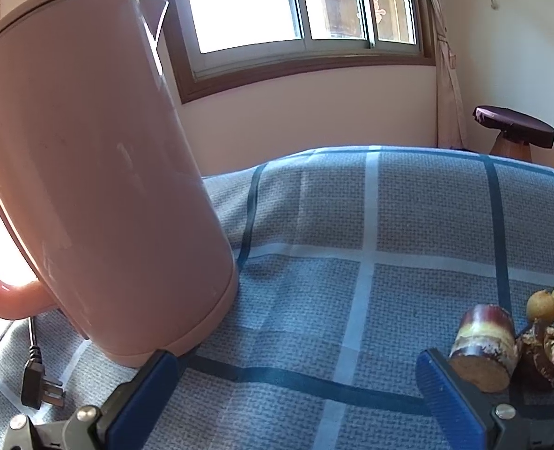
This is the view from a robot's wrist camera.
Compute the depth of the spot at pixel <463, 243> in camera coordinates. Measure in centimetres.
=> 17.7
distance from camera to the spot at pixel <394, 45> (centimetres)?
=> 143.7
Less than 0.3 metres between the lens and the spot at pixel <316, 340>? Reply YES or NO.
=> YES.
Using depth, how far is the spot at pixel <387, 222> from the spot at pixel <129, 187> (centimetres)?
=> 17.3
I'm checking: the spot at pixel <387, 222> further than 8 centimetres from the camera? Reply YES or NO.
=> YES.
